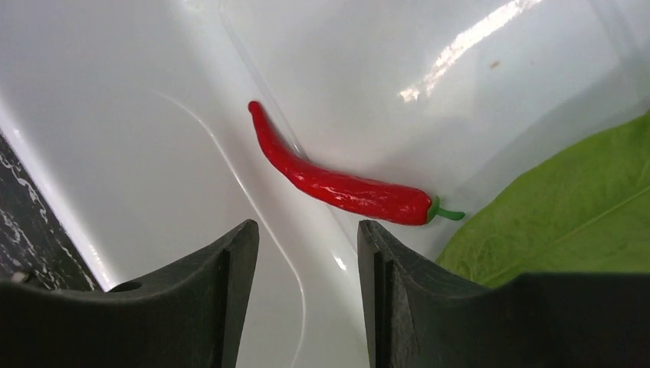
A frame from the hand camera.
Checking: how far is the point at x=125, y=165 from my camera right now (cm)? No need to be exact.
20
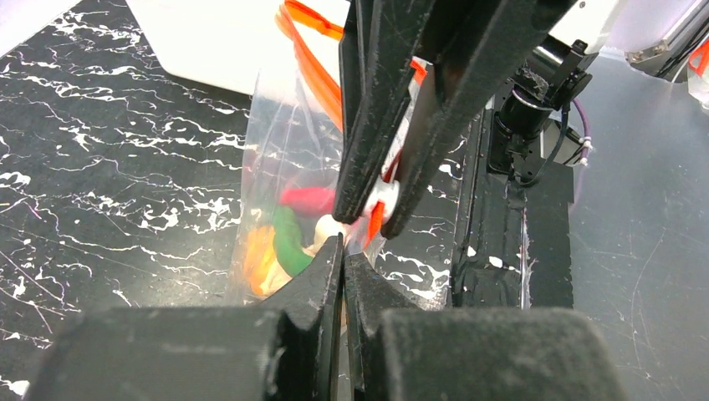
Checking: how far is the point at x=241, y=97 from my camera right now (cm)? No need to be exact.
52
